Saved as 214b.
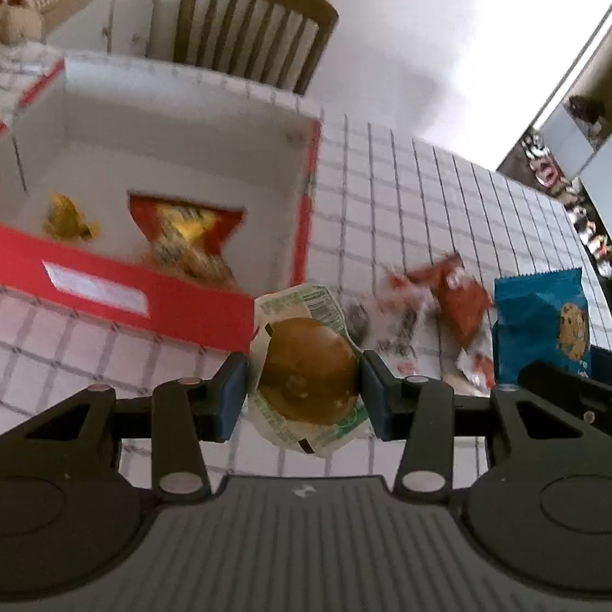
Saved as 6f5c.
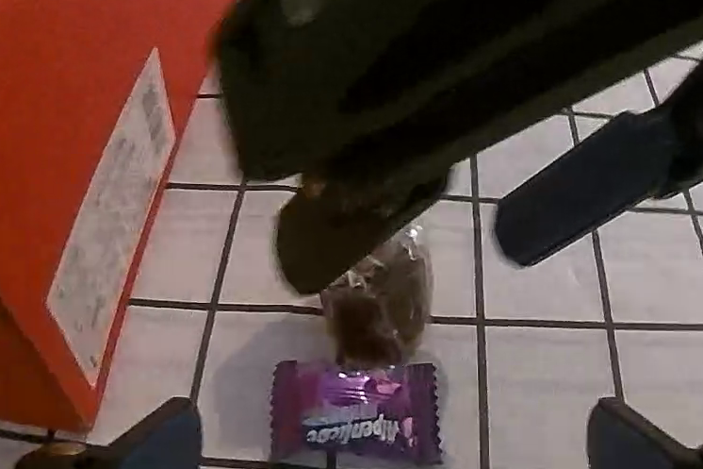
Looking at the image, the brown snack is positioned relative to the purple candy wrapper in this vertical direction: up.
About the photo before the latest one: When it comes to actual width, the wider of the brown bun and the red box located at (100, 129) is the red box.
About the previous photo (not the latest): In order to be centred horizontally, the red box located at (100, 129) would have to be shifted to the right.
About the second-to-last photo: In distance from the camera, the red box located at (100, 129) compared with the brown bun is farther.
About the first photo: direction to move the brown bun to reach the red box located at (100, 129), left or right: left
